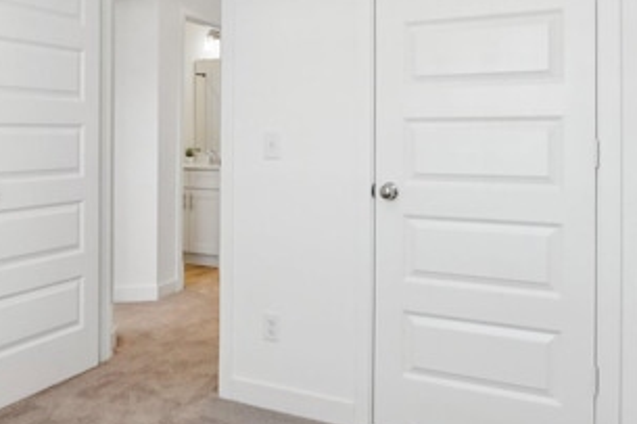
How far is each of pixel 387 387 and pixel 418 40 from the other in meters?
1.38

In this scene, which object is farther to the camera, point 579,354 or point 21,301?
point 21,301

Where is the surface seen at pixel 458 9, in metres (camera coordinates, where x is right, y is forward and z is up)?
(0.52, 2.41, 0.77)

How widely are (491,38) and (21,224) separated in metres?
2.12

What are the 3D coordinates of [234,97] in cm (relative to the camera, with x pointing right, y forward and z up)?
(-38, 283, 52)

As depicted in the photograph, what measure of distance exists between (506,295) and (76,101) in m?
2.12

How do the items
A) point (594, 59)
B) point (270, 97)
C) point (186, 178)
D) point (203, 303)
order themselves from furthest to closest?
1. point (186, 178)
2. point (203, 303)
3. point (270, 97)
4. point (594, 59)

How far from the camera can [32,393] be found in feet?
9.64

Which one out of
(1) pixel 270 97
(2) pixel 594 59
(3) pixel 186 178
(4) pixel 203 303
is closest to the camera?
(2) pixel 594 59

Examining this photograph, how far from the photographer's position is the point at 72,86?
118 inches

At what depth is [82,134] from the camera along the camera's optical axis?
309 cm

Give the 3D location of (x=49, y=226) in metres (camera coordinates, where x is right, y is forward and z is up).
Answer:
(-1.27, 2.93, -0.07)

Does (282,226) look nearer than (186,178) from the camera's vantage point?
Yes

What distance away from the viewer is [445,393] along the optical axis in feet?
8.57

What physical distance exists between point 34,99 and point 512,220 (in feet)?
6.87

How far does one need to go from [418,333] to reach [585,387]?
0.59 meters

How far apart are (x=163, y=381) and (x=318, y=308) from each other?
0.94 meters

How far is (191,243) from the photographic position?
6.06 m

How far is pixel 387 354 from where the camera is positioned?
2690mm

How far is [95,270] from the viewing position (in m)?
3.28

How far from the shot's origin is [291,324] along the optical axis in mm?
2842

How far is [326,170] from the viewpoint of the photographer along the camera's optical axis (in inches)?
106
